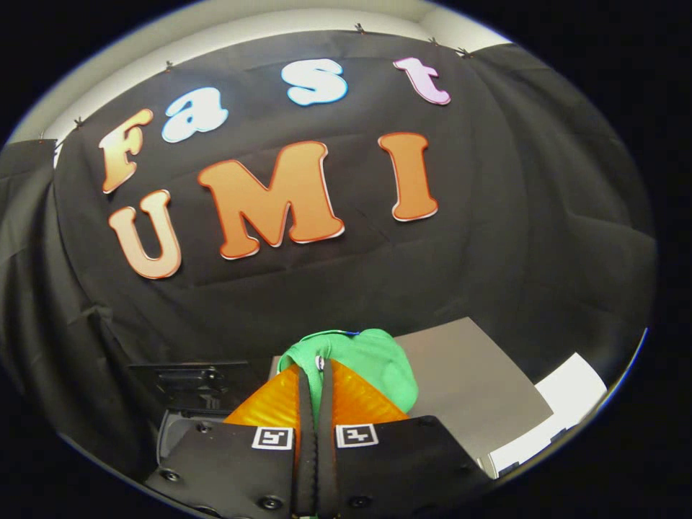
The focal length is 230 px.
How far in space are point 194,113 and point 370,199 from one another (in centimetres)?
65.6

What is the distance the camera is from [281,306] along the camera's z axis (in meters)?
0.701

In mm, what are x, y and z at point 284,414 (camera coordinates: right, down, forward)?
(-25, 82, 81)

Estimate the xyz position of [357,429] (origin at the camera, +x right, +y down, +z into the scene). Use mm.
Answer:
(8, 76, 67)

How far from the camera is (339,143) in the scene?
58.9 cm

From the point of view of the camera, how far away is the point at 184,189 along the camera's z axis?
20.80 inches

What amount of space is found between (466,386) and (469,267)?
487mm

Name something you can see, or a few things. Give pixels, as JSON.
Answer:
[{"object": "machine", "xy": [194, 386]}]

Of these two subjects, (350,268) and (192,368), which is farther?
(350,268)

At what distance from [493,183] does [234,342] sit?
3.854 ft

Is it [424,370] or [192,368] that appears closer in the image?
[192,368]

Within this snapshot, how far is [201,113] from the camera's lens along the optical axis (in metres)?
0.469

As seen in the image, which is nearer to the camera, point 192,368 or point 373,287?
point 192,368

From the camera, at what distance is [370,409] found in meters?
0.087

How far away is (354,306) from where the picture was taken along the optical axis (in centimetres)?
74.3

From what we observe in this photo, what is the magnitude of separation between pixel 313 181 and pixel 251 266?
33.5cm

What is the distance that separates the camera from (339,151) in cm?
59.7

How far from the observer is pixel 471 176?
26.99 inches
